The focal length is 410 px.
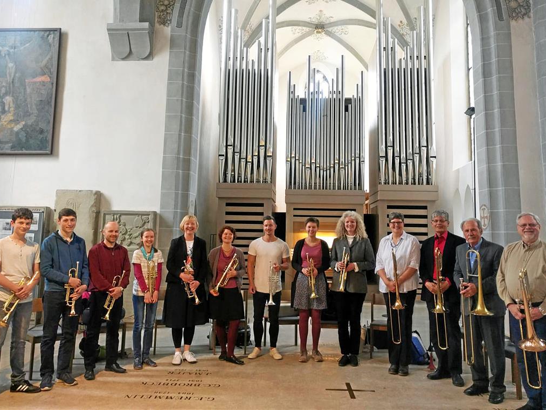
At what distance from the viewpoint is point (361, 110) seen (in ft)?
33.6

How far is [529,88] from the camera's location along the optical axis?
572 centimetres

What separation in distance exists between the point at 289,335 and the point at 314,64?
12587 mm

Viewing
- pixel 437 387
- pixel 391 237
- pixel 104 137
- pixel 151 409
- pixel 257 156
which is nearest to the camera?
pixel 151 409

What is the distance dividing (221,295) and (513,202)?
412 cm

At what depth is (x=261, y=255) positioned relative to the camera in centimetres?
416

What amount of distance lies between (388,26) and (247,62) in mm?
3301

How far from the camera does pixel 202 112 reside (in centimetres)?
831

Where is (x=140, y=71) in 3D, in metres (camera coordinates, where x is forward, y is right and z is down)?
(6.21, -2.01, -2.02)

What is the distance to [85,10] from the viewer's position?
6.37m

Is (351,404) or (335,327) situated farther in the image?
(335,327)

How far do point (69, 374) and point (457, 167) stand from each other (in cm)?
759

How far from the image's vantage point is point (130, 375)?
140 inches

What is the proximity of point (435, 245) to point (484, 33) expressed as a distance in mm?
4019

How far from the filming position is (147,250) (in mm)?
3954

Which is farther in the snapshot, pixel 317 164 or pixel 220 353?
pixel 317 164

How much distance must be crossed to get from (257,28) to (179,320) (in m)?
10.4

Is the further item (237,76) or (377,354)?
(237,76)

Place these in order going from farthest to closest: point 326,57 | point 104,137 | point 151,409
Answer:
point 326,57 → point 104,137 → point 151,409

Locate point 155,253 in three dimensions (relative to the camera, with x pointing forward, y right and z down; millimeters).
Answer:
(4009, -1150, 478)

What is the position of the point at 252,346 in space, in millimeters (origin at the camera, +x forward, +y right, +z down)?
(4770, -238, 1643)

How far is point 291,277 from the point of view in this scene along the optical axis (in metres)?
8.80

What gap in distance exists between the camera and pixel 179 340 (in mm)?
3940
